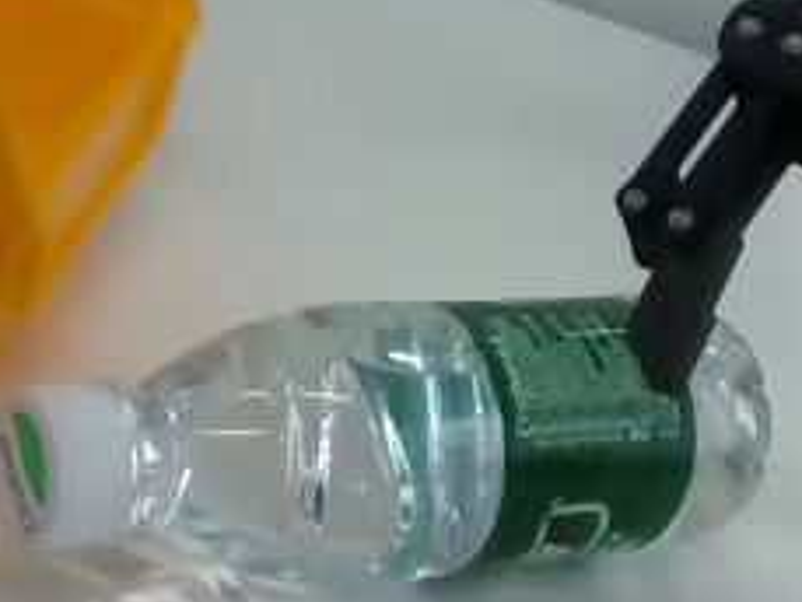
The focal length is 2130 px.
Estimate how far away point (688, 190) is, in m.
0.421
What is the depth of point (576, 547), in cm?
46.9
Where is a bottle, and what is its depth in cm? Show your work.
Position in the image: (390, 442)
Opposite edges: (377, 302), (383, 578)
Size in pixels = sqrt((383 - 377)^2 + (578 - 302)^2) = 276 px
Physical size: about 5.9 cm
Depth = focal length * physical size / size in pixels = 2130 * 5.9 / 276 = 45.5 cm
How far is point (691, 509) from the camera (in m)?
0.481
